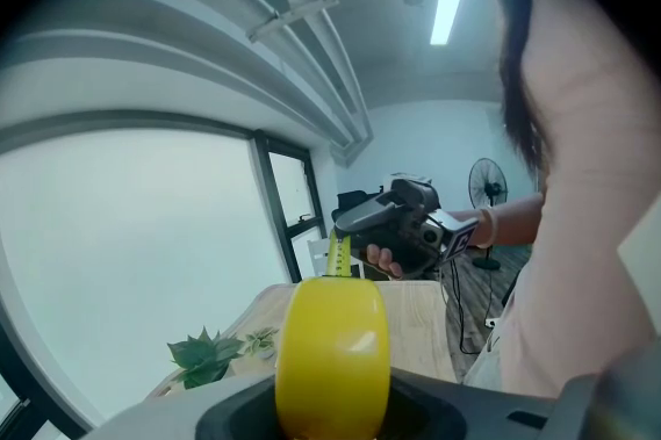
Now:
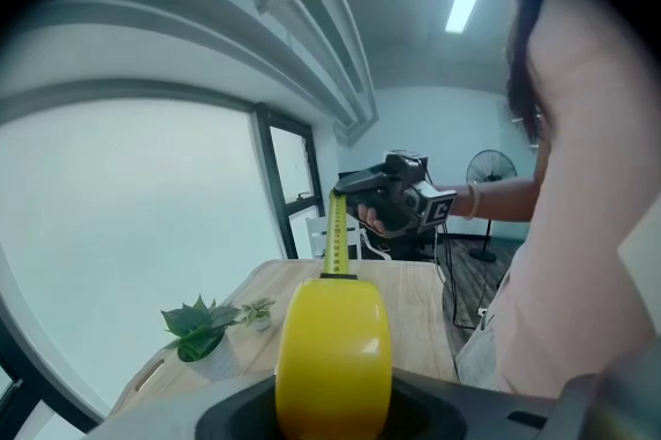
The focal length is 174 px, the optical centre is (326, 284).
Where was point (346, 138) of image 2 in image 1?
[343, 159]
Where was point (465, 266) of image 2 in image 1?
[469, 277]
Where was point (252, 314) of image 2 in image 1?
[256, 343]
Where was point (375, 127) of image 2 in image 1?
[371, 145]
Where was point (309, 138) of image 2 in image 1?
[308, 162]
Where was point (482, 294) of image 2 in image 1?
[489, 303]
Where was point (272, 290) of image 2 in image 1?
[275, 318]
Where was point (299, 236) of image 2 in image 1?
[301, 259]
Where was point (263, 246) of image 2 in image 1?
[265, 271]
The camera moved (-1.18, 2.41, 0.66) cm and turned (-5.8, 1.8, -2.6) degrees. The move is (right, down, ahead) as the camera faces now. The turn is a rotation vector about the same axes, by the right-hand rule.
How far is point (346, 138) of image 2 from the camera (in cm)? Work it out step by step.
Same point in image 1: (343, 159)
Lens distortion: too large to triangulate
Depth ≈ 217.9 cm
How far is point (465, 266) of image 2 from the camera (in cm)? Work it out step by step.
Same point in image 1: (469, 277)
Lens distortion: too large to triangulate
Depth ≈ 186.9 cm
